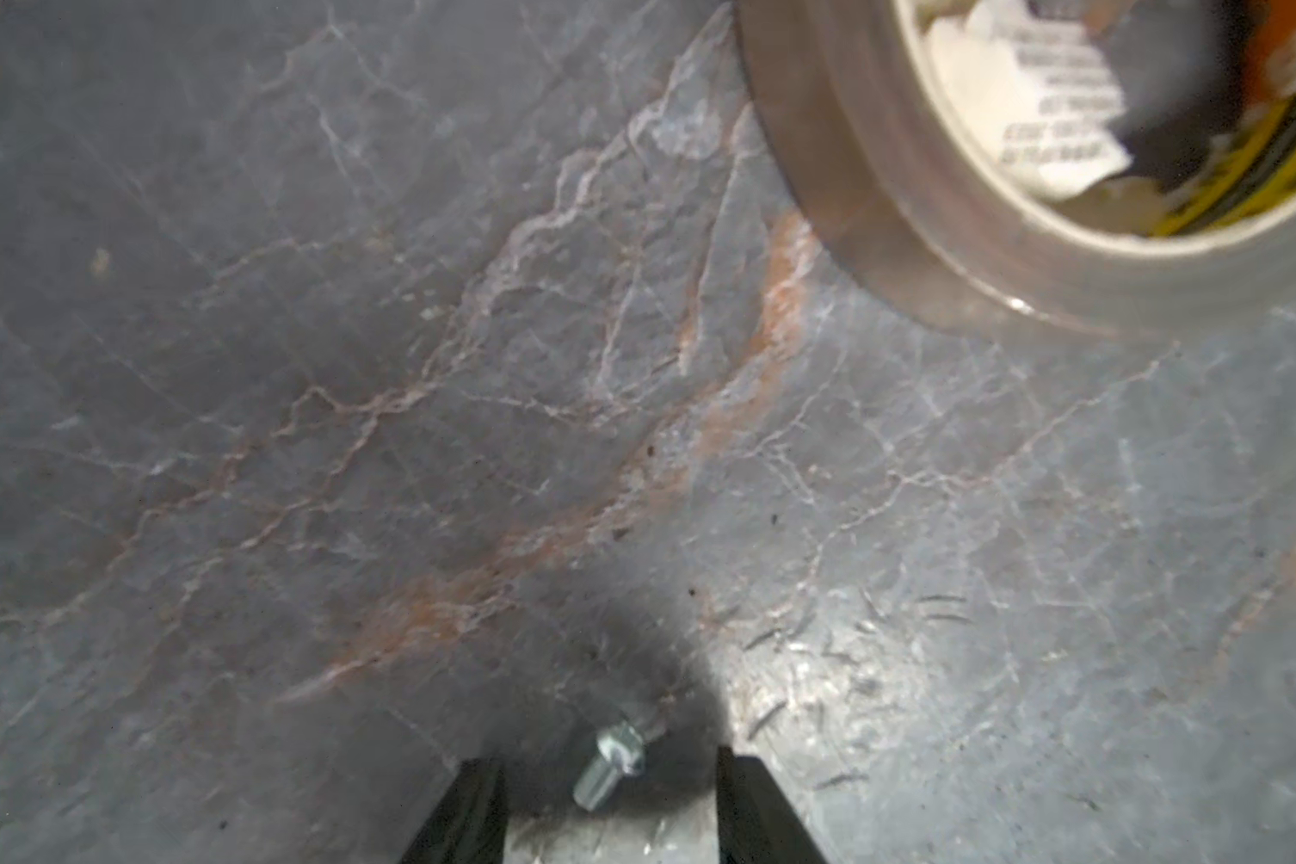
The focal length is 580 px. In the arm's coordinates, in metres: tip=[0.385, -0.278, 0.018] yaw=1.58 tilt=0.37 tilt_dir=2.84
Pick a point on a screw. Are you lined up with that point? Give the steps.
Screw: at (620, 745)
Where the gripper would land: (600, 786)
Gap right in the picture ≈ 0.004 m
Gap up in the picture ≈ 0.007 m
Picture right, in the arm's axes = (cos(yaw), sin(yaw)) = (cos(1.58), sin(1.58)) = (-0.009, 1.000)
Picture up, in the arm's axes = (-sin(yaw), cos(yaw)) = (-1.000, -0.009)
Move = gap right * picture right + gap up * picture up = 0.004 * (-0.009, 1.000) + 0.007 * (-1.000, -0.009) = (-0.007, 0.004) m
Target = tip + move = (0.385, -0.278) + (-0.007, 0.004) = (0.378, -0.274) m
Distance to move = sqrt((-0.007)^2 + 0.004^2) = 0.008 m
Lined up (within 0.02 m)? 0.008 < 0.02, so yes
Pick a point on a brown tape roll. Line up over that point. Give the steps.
Brown tape roll: at (976, 261)
Where the gripper would land: (600, 786)
Gap right in the picture ≈ 0.046 m
Gap up in the picture ≈ 0.077 m
Picture right, in the arm's axes = (cos(yaw), sin(yaw)) = (cos(1.58), sin(1.58)) = (-0.009, 1.000)
Picture up, in the arm's axes = (-sin(yaw), cos(yaw)) = (-1.000, -0.009)
Move = gap right * picture right + gap up * picture up = 0.046 * (-0.009, 1.000) + 0.077 * (-1.000, -0.009) = (-0.077, 0.045) m
Target = tip + move = (0.385, -0.278) + (-0.077, 0.045) = (0.308, -0.233) m
Distance to move = sqrt((-0.077)^2 + 0.045^2) = 0.089 m
Lined up before moving (within 0.02 m)? 0.089 >= 0.02, so no
